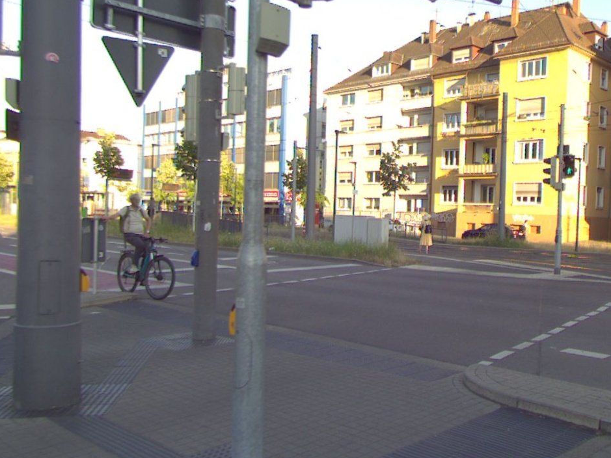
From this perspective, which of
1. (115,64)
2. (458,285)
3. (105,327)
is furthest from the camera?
(458,285)

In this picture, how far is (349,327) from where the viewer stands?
869cm

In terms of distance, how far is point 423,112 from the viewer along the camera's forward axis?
210 feet

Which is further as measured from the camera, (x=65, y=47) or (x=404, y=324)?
(x=404, y=324)

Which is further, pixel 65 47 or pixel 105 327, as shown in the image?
pixel 105 327

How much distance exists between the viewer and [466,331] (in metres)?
8.35

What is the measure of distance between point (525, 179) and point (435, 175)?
37.4ft

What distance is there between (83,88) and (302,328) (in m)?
4.24

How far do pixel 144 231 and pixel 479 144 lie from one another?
49.3 metres

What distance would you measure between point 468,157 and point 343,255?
135 ft

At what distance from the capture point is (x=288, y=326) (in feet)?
28.6

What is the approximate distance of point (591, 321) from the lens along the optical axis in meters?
9.17

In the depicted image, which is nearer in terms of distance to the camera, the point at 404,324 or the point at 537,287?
the point at 404,324

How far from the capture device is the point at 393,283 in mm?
13890

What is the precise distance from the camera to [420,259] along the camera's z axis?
66.8 ft

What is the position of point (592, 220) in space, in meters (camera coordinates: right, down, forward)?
(23.72, -0.67, 51.38)

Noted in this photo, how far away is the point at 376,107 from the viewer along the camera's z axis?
220ft

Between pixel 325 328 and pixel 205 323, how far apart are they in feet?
5.13

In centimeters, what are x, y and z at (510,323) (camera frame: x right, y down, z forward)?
(293, 130, 900)

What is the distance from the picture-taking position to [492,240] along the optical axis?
3523cm

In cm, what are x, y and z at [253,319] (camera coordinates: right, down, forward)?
(-72, 124, 931)

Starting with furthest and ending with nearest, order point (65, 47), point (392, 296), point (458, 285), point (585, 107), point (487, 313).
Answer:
1. point (585, 107)
2. point (458, 285)
3. point (392, 296)
4. point (487, 313)
5. point (65, 47)

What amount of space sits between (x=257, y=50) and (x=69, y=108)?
251 centimetres
